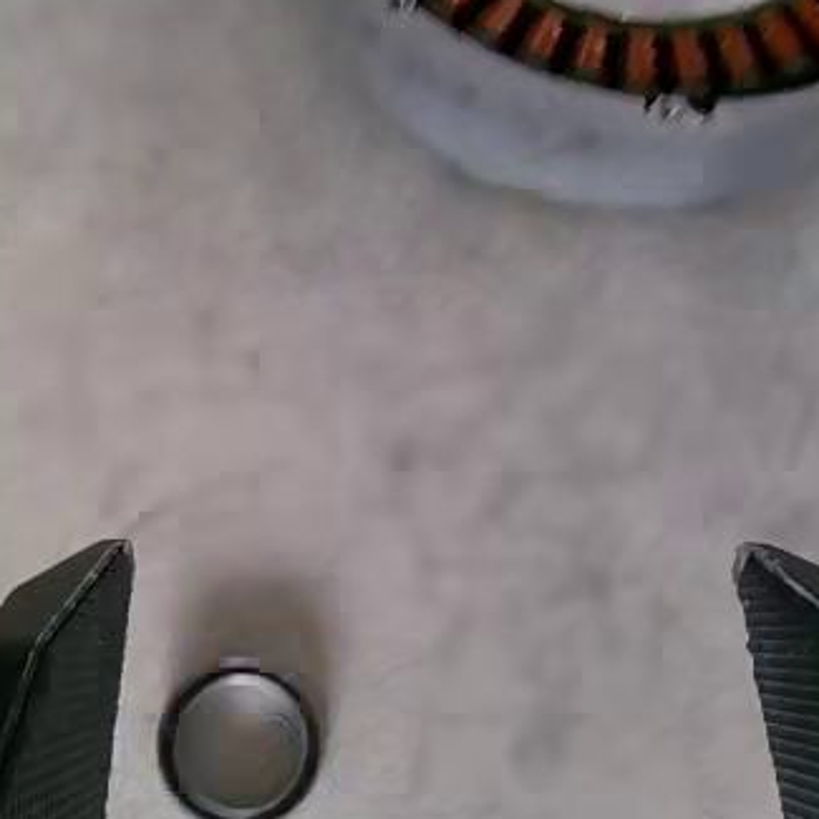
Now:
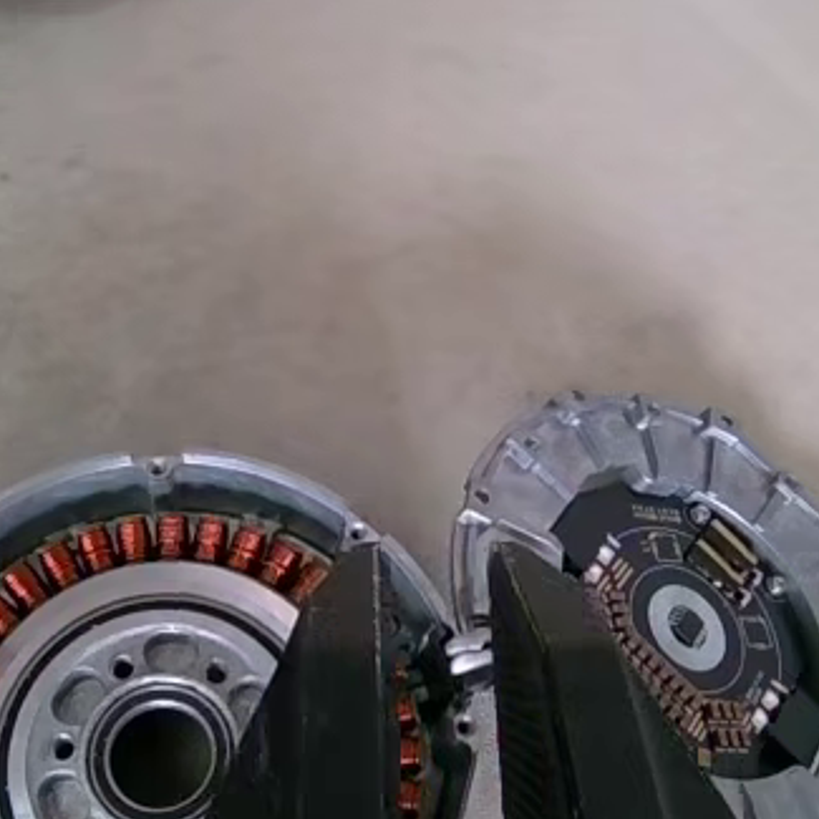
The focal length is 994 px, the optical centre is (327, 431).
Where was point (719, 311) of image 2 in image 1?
out of view
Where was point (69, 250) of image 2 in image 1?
out of view
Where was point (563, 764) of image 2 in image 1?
on the gripper
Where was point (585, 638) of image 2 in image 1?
on the gripper
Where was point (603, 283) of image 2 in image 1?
out of view
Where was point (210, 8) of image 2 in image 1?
out of view
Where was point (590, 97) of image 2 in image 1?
out of view
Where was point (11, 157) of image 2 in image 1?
out of view
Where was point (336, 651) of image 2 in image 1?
on the gripper
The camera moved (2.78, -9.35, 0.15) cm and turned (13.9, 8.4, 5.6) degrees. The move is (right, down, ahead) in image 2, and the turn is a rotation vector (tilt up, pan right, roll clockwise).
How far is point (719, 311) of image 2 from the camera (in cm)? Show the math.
Same point in image 1: out of view, so can't triangulate
Depth ≈ 22.1 cm
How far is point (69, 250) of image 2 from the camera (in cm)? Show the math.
Same point in image 1: out of view, so can't triangulate
Depth ≈ 21.2 cm
